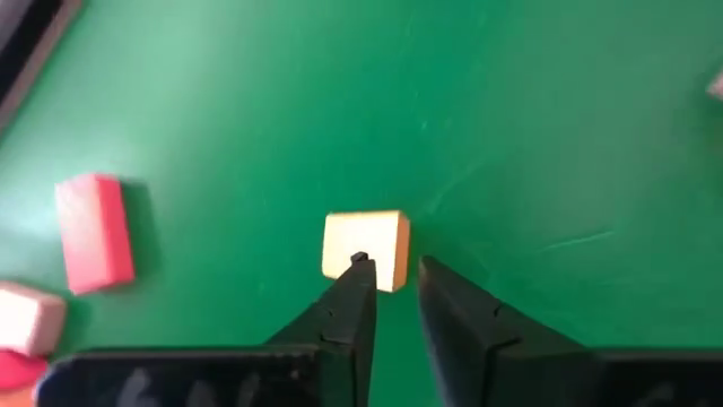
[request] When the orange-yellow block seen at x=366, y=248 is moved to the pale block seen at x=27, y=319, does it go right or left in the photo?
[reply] left
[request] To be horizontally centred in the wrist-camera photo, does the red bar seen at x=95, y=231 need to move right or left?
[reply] right
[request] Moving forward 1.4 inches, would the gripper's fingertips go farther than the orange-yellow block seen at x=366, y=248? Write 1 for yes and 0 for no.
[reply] 0
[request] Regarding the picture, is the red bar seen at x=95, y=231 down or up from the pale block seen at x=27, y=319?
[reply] up
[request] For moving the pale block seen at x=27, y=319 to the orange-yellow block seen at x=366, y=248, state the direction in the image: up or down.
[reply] up
